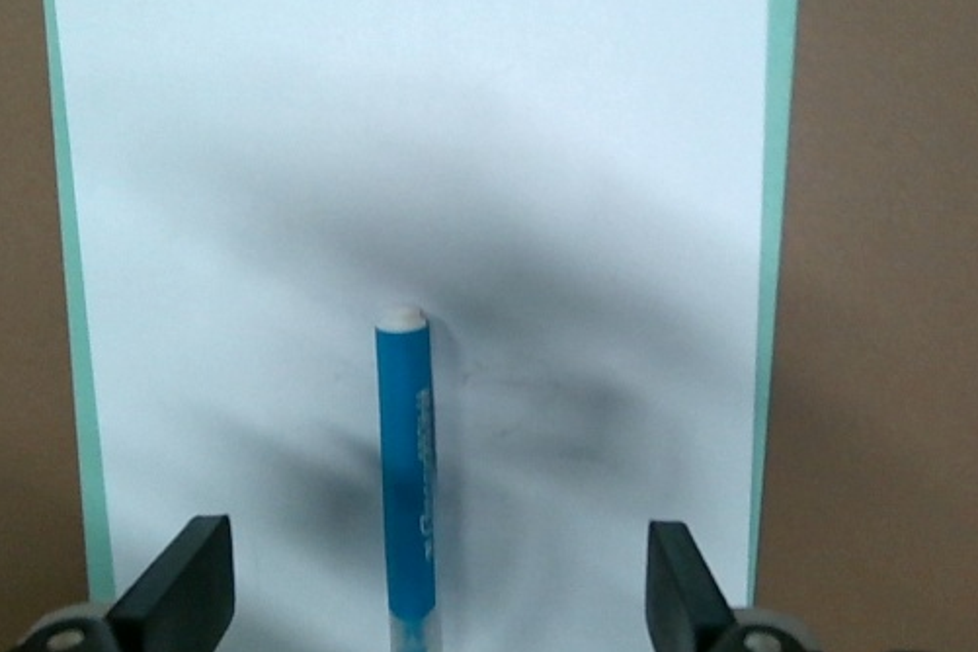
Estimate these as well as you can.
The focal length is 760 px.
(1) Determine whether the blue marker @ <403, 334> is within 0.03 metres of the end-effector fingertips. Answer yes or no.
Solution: No.
